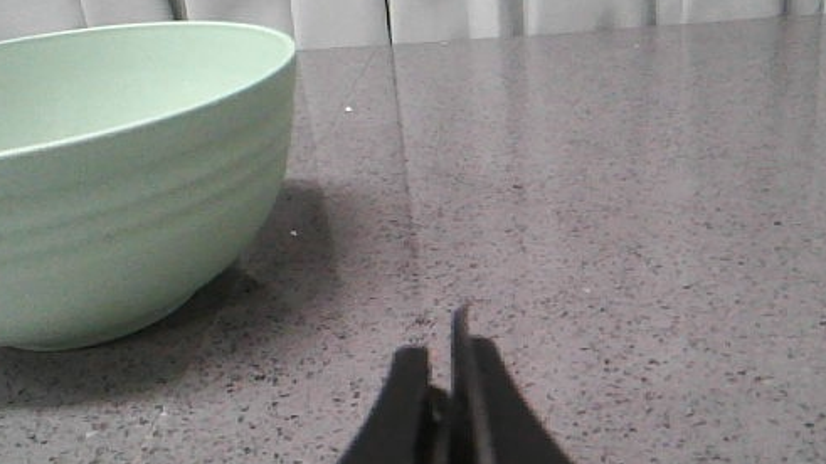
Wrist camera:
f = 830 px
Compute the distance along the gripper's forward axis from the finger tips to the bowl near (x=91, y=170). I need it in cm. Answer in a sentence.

Ignoring sideways offset, the bowl is ahead of the fingertips along the tool axis by 13.3 cm.

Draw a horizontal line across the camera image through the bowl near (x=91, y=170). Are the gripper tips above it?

No.

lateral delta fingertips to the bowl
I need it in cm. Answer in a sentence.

The lateral shift required before the jaws line up with the bowl is 10.5 cm left.

